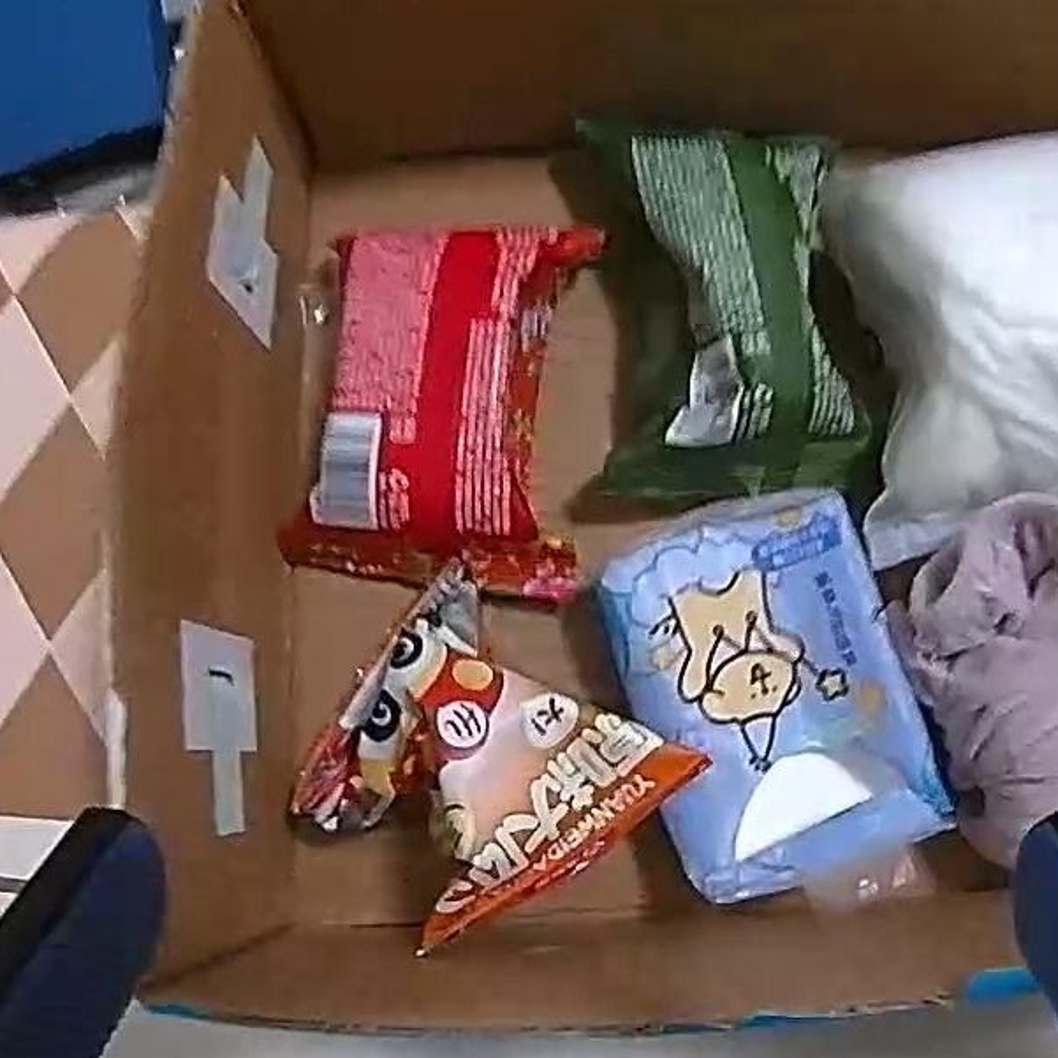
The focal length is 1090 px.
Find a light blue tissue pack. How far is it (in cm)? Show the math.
Location: (747, 625)
Edge pixels: (700, 512), (831, 871)
Apparent size = √((831 - 700)² + (871 - 512)²) = 382 px
True size ≈ 9.8 cm
Depth = focal length · true size / apparent size = 1090 · 9.8 / 382 = 28.0 cm
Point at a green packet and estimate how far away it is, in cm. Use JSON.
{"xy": [736, 402], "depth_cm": 27.5}
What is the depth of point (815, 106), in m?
0.315
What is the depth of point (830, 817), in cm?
26.1
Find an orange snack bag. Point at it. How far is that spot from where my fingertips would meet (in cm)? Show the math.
Where the fingertips would meet: at (579, 787), depth ≈ 13.1 cm
Orange snack bag: at (551, 784), depth ≈ 24.4 cm
Ahead = object depth - fingertip depth = 24.4 - 13.1 = 11.3 cm
Right of the fingertips ≈ -0.7 cm
Down from the fingertips ≈ 2.9 cm
Distance = √(ahead² + right² + down²) = √(11.3² + (-0.7)² + 2.9²) = 11.7 cm
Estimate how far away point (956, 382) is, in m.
0.264
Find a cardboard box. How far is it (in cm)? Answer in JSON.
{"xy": [365, 76], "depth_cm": 29.6}
